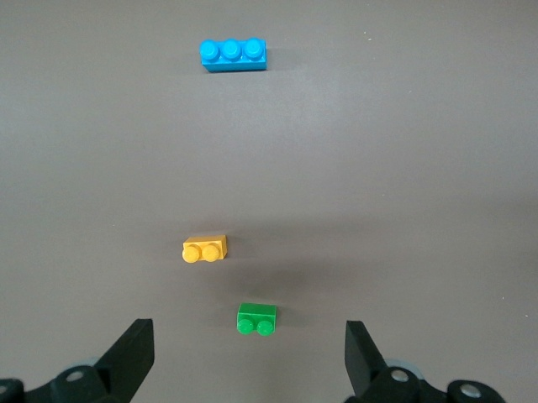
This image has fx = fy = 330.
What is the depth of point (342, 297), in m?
0.57
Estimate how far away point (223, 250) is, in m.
0.52
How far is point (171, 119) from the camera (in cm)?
52.6
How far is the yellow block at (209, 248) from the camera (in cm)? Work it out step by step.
Actual span ≈ 6.8 cm
Edges: (183, 250), (226, 247)
Span in the image = √((226 - 183)² + (250 - 247)²) = 43 px
Distance from the camera = focal length × actual span / span in the image = 330 × 6.8 / 43 = 52.2 cm
